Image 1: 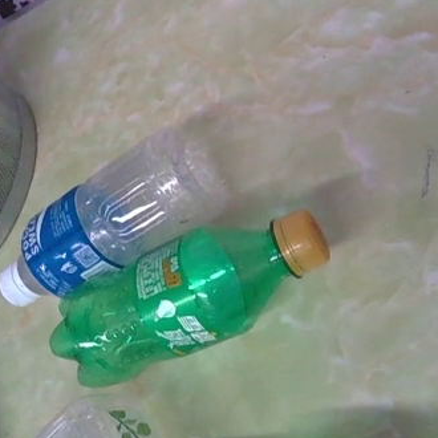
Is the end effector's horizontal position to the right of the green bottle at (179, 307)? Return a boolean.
True

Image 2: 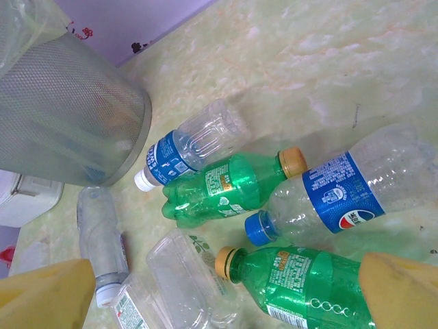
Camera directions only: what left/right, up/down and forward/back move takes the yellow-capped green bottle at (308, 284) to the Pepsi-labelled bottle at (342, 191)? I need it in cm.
Right: 2.8 cm; up: 6.4 cm; forward: 0.9 cm.

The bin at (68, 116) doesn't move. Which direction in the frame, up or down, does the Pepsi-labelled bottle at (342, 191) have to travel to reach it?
Up.

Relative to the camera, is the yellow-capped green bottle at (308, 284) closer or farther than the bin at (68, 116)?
Closer.

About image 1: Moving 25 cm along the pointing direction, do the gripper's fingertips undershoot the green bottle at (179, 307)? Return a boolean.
False

